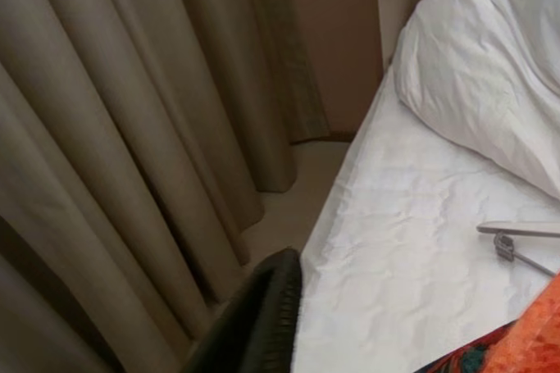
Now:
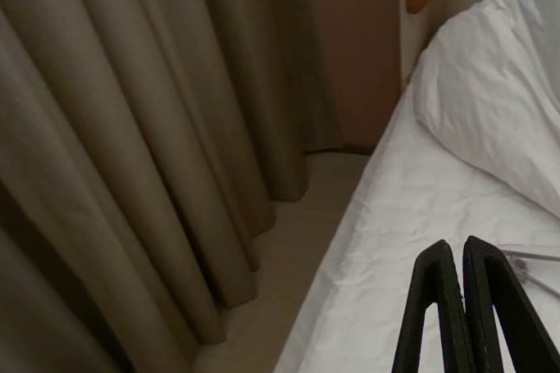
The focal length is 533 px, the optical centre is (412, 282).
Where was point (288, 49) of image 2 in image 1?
[267, 35]
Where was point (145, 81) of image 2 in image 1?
[116, 71]
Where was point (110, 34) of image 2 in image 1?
[75, 22]
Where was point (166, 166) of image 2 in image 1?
[143, 159]
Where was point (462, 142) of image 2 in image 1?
[445, 119]
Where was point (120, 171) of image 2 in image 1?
[94, 165]
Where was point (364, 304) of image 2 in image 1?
[347, 289]
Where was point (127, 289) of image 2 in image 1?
[109, 286]
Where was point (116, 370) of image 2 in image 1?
[105, 370]
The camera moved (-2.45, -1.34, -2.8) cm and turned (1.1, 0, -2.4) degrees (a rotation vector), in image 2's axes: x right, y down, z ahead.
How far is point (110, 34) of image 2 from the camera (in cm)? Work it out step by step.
In image 1: (75, 22)
Lens distortion: small
Without the rotation = (75, 22) rotated by (-1.1, 0, 2.4) degrees = (89, 21)
Parallax in x = 89 − 110 = -21 px
Pixels from centre = 89 − 412 = -323 px
Depth = (focal length × move right − pixels from centre × move ahead) / parallax = (533 × (-2.45) − (-323) × (-2.8)) / (-21) = (-1305.85 − 904.4) / (-21) = -2210.25 / (-21) = 105.2 cm
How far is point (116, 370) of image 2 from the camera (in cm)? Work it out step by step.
In image 1: (105, 370)
Lens distortion: small
Without the rotation = (105, 370) rotated by (-1.1, 0, 2.4) degrees = (100, 368)
Parallax in x = 100 − 116 = -16 px
Pixels from centre = 100 − 412 = -312 px
Depth = (focal length × move right − pixels from centre × move ahead) / parallax = (533 × (-2.45) − (-312) × (-2.8)) / (-16) = (-1305.85 − 873.6) / (-16) = -2179.45 / (-16) = 136.2 cm
